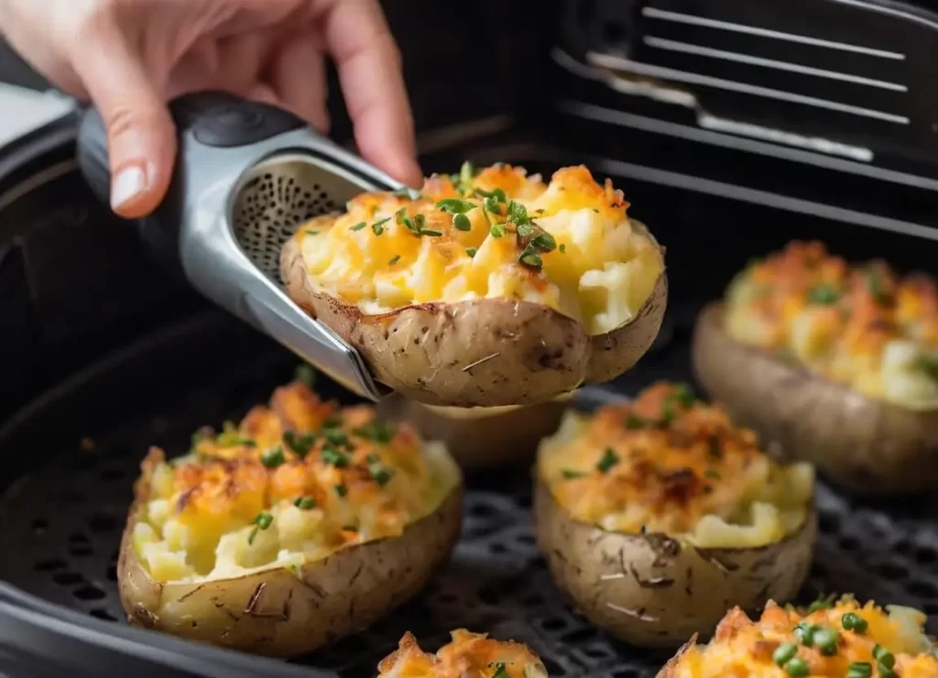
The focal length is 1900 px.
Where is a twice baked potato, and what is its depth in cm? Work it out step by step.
Location: (485, 286)
Opposite edges: (283, 278), (666, 289)
Size in pixels = sqrt((666 - 283)^2 + (289 - 278)^2) = 383 px
Physical size ≈ 10.5 cm
Distance from the camera = focal length * physical size / size in pixels = 1900 * 10.5 / 383 = 52.1 cm
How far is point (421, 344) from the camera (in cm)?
50.9
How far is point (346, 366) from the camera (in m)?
0.528
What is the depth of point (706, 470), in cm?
62.0
